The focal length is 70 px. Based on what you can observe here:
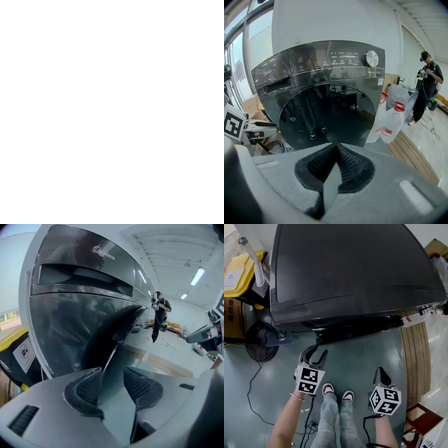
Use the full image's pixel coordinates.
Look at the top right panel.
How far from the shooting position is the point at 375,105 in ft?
1.068

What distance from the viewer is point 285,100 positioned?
8.38 inches

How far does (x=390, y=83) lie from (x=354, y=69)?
4.774ft

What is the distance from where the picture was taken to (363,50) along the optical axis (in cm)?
17.1

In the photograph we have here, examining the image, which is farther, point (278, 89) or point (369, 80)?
point (369, 80)

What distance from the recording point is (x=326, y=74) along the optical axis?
195mm

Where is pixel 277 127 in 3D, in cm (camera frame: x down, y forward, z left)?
(8.4, 27.9, 31.2)

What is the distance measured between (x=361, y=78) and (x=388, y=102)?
4.637 ft

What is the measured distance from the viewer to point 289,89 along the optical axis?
19.7 cm

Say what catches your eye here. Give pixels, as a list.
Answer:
- whole glossy door [326, 116]
- person [426, 87]

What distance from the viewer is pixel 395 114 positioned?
0.547 metres

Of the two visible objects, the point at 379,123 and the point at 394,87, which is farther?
the point at 394,87

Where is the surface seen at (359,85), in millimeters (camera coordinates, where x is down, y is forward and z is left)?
(-106, 239, -94)

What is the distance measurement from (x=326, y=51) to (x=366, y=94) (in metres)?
0.228

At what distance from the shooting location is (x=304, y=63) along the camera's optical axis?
16.4 centimetres

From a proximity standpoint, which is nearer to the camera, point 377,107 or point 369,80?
point 369,80

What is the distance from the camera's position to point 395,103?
23.44 inches

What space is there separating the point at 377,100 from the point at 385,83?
119.2cm
